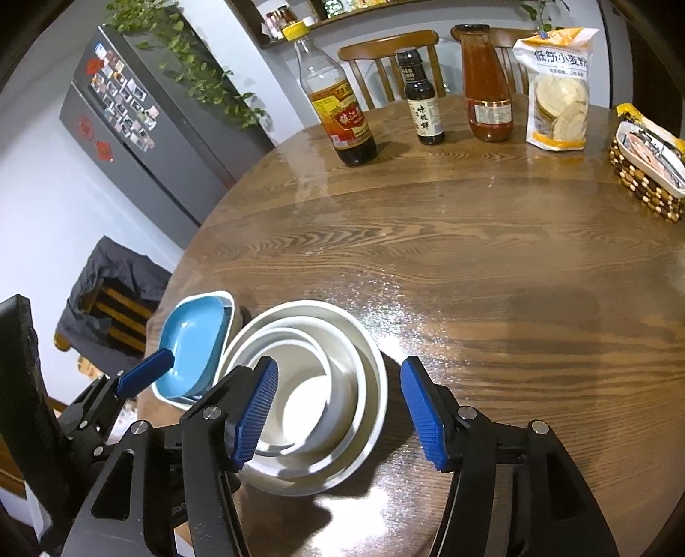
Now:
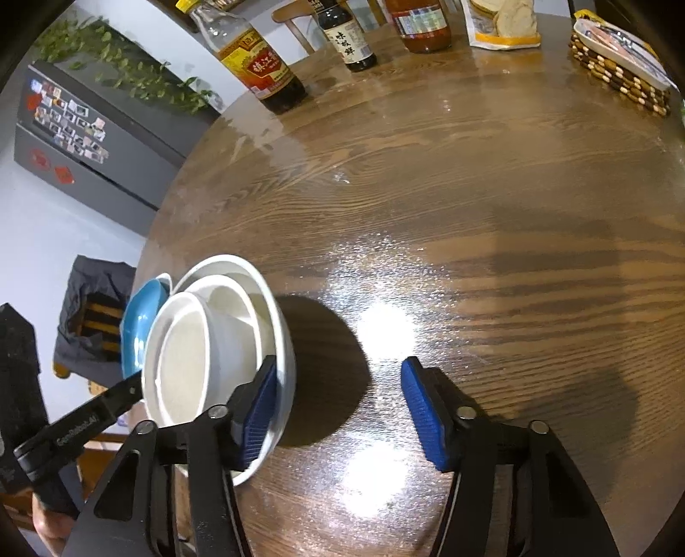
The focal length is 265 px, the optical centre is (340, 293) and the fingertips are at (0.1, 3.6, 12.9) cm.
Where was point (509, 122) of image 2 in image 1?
[547, 229]
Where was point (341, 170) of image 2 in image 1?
[410, 245]
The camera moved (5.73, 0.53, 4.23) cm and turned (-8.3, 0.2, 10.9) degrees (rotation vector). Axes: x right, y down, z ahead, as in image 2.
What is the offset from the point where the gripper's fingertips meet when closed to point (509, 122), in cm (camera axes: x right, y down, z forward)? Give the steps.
Same point in image 1: (547, 229)
Lens distortion: too large to triangulate
Depth ≈ 14.7 cm
Right of the camera ≈ 13.6 cm
Down from the camera ≈ -13.7 cm
Offset = (right, down, depth) − fingertips = (13.6, -13.7, 14.7) − (0.1, 3.6, 12.9) = (13.5, -17.3, 1.8) cm
Between the fingers? no
